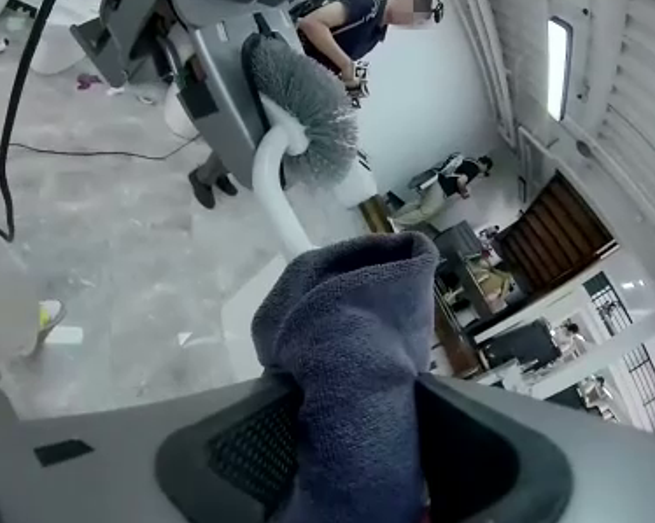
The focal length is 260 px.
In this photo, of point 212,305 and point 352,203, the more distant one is point 352,203.
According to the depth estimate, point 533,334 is 9.7 feet from the camera.
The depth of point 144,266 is 3.6 feet.
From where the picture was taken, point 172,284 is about 3.8 feet away.
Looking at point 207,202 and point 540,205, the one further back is point 540,205.
